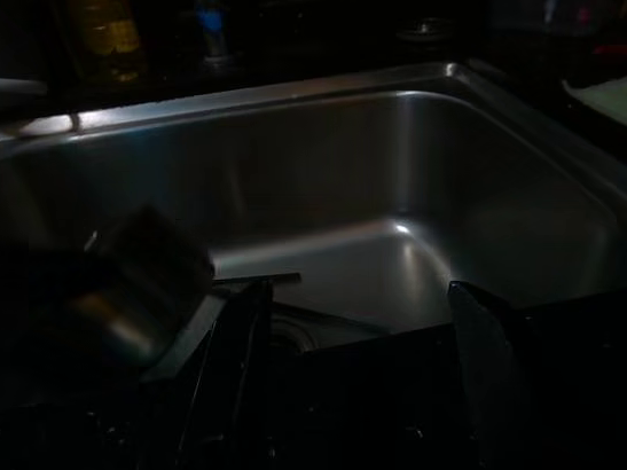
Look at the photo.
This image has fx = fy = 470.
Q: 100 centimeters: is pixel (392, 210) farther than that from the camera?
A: nope
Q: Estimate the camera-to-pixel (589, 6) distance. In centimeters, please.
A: ~49.0 centimeters
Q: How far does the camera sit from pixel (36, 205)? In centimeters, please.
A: ~47.7 centimeters
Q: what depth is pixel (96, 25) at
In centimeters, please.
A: ~50.2 centimeters
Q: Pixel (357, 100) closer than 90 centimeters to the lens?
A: yep
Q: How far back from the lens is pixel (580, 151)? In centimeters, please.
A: ~34.1 centimeters
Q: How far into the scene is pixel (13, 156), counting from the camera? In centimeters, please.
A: ~46.1 centimeters
